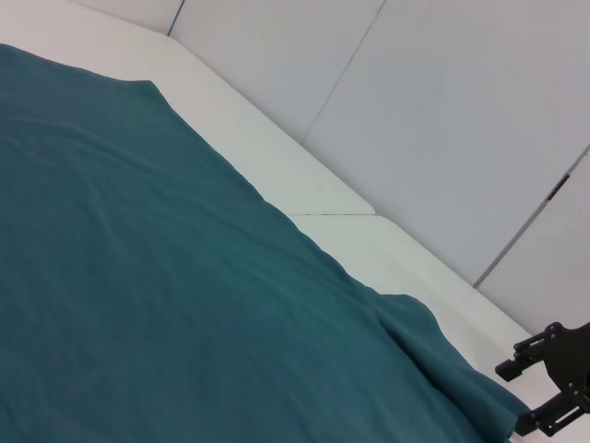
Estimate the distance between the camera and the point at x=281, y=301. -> ~48.8 cm
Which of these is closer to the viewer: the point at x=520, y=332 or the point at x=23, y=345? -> The point at x=23, y=345
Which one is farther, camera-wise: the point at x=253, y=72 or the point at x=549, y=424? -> The point at x=253, y=72
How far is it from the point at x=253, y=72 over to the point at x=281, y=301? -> ~65.2 cm
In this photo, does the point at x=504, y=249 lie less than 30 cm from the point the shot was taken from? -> No
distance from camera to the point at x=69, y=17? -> ~86.1 cm
